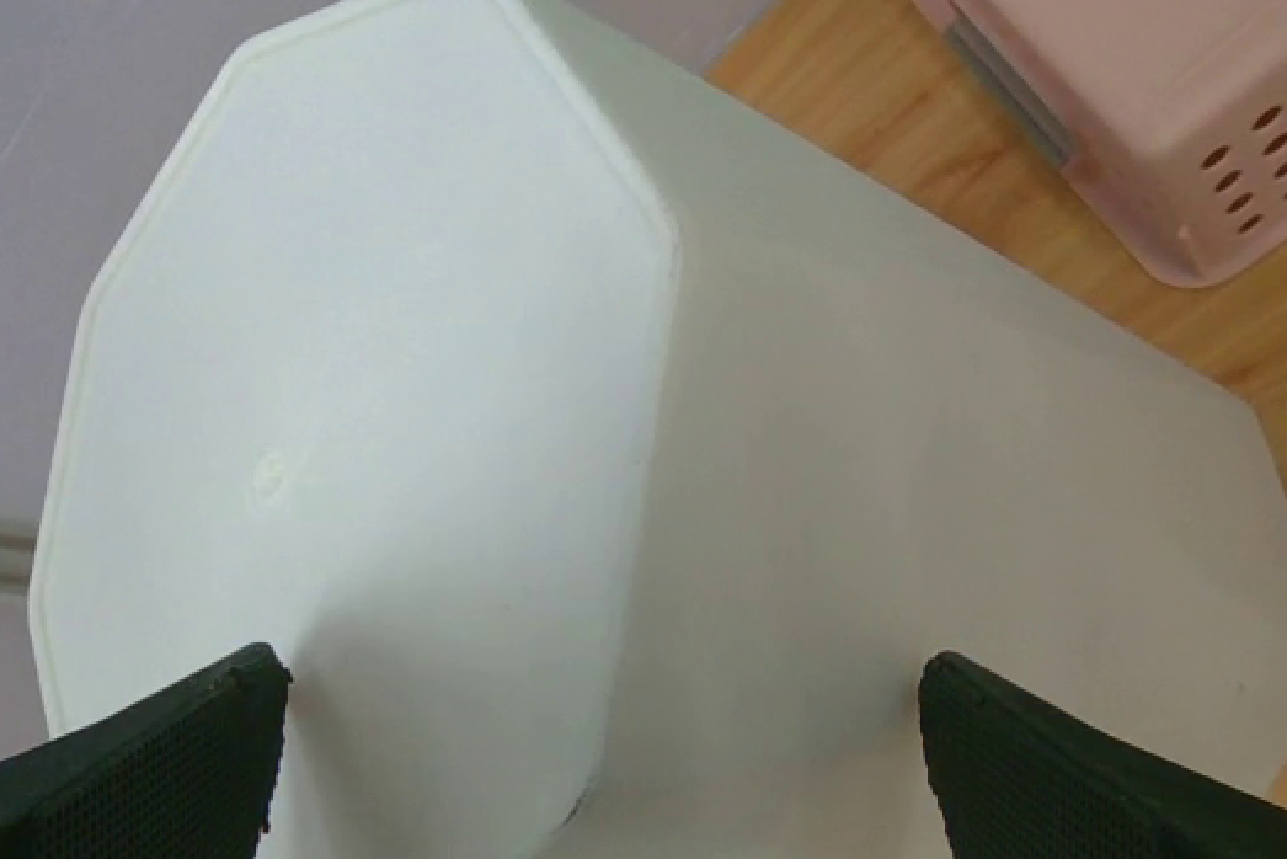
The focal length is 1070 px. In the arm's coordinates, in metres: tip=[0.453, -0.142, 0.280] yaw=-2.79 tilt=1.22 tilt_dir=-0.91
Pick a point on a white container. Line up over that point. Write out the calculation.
White container: at (581, 424)
Going straight down, the gripper lands at: (599, 664)
Gap right in the image ≈ 0.022 m
Gap up in the image ≈ 0.022 m
Image right, in the arm's axes = (cos(yaw), sin(yaw)) = (cos(-2.79), sin(-2.79)) = (-0.939, -0.344)
Image up, in the arm's axes = (-sin(yaw), cos(yaw)) = (0.344, -0.939)
Move = gap right · image right + gap up · image up = 0.022 · (-0.939, -0.344) + 0.022 · (0.344, -0.939) = (-0.013, -0.028) m
Target = tip + move = (0.453, -0.142) + (-0.013, -0.028) = (0.440, -0.170) m
Length of the move = √((-0.013)² + (-0.028)²) = 0.031 m
Lined up to begin with (within 0.02 m)? 0.031 ≥ 0.02, so no
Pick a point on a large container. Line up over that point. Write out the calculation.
Large container: at (1219, 65)
Going straight down, the gripper lands at: (599, 664)
Gap right in the image ≈ 0.063 m
Gap up in the image ≈ 0.168 m
Image right, in the arm's axes = (cos(yaw), sin(yaw)) = (cos(-2.79), sin(-2.79)) = (-0.939, -0.344)
Image up, in the arm's axes = (-sin(yaw), cos(yaw)) = (0.344, -0.939)
Move = gap right · image right + gap up · image up = 0.063 · (-0.939, -0.344) + 0.168 · (0.344, -0.939) = (-0.001, -0.179) m
Target = tip + move = (0.453, -0.142) + (-0.001, -0.179) = (0.452, -0.321) m
Length of the move = √((-0.001)² + (-0.179)²) = 0.179 m
Lined up to begin with (within 0.02 m)? 0.179 ≥ 0.02, so no
